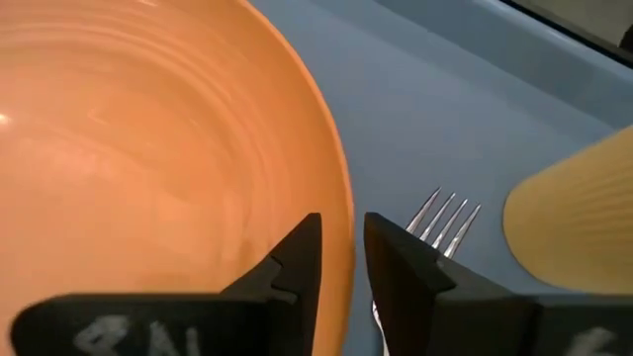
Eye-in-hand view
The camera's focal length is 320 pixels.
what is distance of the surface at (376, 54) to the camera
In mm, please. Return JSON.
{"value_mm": 175}
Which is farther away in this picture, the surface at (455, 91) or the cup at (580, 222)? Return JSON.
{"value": "surface at (455, 91)"}
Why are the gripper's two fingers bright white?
The gripper's fingers aren't white; they are black.
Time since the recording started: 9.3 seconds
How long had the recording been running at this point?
The recording had been running for 9.3 seconds.
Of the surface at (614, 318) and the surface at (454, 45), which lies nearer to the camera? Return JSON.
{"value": "surface at (614, 318)"}
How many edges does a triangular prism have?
A triangular prism has nine edges.
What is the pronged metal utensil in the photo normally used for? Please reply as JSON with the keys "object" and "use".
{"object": "fork", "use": "picking up and eating food"}
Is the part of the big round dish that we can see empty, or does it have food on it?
The visible part of the dish is empty.
